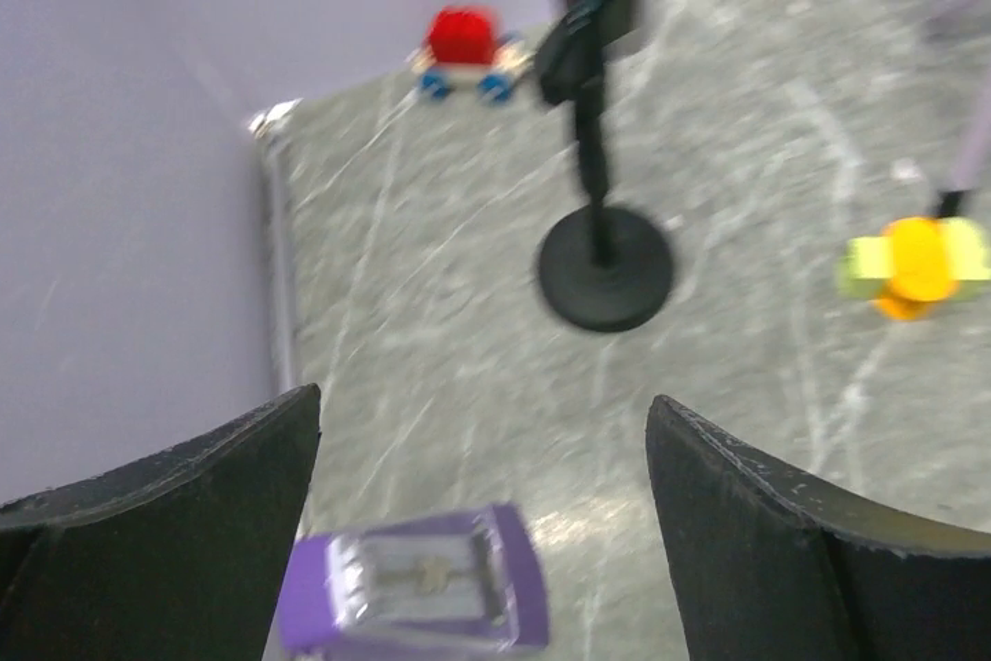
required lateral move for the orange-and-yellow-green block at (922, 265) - right
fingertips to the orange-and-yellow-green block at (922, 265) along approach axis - 0.202 m
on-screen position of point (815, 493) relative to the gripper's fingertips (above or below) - below
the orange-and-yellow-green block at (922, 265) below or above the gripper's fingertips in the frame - above
